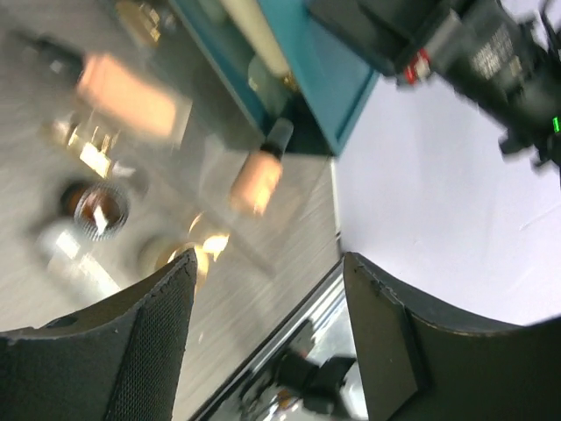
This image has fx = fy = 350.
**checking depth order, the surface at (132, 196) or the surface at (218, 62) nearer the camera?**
the surface at (218, 62)

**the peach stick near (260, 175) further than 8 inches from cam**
yes

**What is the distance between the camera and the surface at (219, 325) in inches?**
around 18.4 inches

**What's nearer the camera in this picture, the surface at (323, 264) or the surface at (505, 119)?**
the surface at (505, 119)

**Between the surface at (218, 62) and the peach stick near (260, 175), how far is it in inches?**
around 4.0 inches

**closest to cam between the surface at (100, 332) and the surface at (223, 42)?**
the surface at (100, 332)

